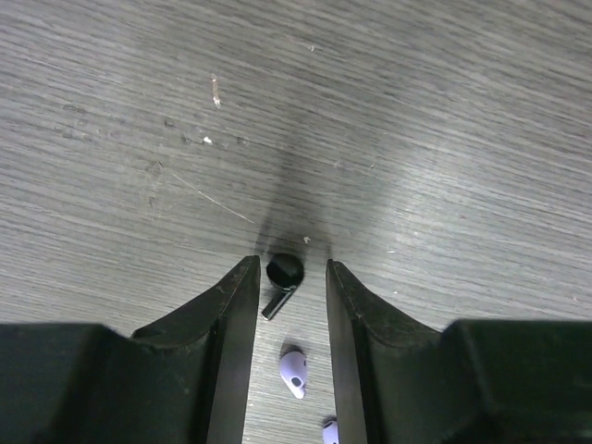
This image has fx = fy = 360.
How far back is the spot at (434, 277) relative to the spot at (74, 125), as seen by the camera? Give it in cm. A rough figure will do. 3 centimeters
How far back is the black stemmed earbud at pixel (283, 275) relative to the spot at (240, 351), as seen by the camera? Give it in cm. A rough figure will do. 5 centimeters
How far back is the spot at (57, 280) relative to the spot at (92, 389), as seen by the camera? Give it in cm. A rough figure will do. 13 centimeters
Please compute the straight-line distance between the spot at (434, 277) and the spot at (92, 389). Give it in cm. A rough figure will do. 15 centimeters
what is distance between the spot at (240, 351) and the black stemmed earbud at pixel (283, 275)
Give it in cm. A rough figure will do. 5 centimeters
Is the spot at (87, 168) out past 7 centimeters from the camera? yes
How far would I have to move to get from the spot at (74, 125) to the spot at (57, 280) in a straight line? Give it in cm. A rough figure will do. 7 centimeters
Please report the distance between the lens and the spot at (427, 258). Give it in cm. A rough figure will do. 16 centimeters
